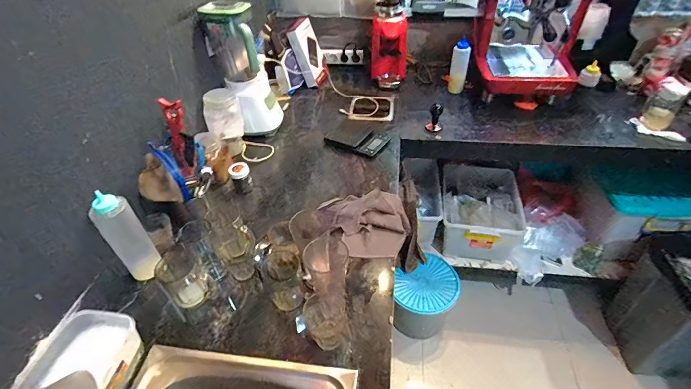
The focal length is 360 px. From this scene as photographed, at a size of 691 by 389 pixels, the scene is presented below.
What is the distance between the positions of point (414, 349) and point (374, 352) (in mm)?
995

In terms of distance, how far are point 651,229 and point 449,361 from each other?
97.1 centimetres

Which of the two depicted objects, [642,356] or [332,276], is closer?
[332,276]

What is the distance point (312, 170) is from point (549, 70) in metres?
0.947

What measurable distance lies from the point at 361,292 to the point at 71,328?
55.8 cm

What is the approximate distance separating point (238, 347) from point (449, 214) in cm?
107.4

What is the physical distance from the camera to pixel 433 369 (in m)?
1.521

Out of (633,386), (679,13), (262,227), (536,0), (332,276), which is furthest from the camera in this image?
(633,386)

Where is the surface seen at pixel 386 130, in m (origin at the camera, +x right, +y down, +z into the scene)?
(0.145, -0.226, 1.276)

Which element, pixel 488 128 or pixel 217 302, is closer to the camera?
pixel 217 302

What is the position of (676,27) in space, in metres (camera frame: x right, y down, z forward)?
(1.233, -0.621, 1.339)

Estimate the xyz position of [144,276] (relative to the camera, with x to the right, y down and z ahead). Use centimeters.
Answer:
(-45.7, 18.7, 81.6)

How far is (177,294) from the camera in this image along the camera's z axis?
0.735 meters

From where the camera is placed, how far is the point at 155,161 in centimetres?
75.3

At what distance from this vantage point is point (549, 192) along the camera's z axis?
1.622 m

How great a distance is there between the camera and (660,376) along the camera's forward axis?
54.88 inches

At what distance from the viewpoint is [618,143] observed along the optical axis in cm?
119.3

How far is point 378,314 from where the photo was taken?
73.6cm

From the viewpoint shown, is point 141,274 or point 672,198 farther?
point 672,198

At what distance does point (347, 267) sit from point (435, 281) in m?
0.825

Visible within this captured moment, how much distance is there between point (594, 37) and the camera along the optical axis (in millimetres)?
1310

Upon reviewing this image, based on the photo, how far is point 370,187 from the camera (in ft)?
3.374

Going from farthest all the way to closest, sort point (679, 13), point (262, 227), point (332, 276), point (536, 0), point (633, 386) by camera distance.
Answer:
point (633, 386) → point (679, 13) → point (536, 0) → point (262, 227) → point (332, 276)
